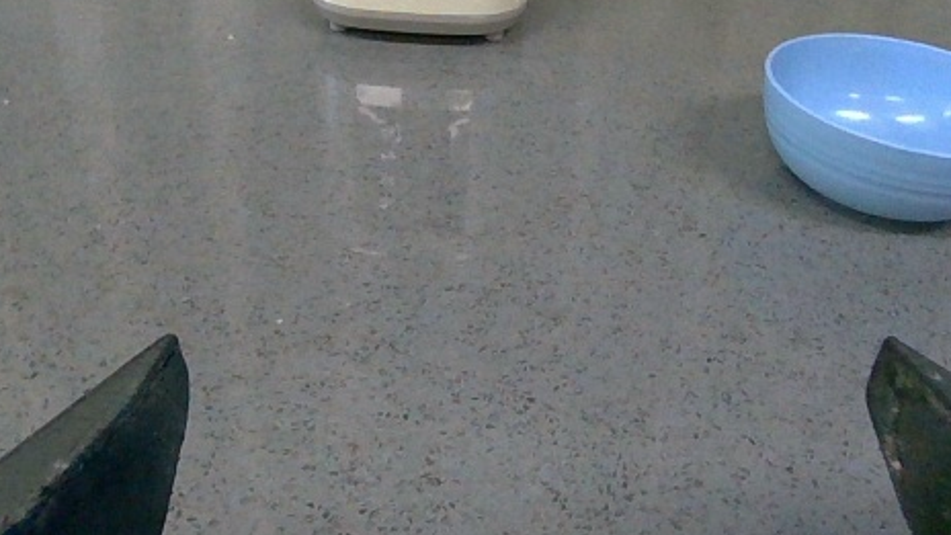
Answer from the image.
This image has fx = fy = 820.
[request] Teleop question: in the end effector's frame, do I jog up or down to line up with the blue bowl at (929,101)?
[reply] Down
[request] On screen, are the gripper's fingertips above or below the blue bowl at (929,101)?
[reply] Below
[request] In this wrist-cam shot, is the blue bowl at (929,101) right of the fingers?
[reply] Yes
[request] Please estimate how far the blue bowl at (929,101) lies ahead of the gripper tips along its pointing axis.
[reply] About 0.321 metres
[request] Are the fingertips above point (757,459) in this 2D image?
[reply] Yes
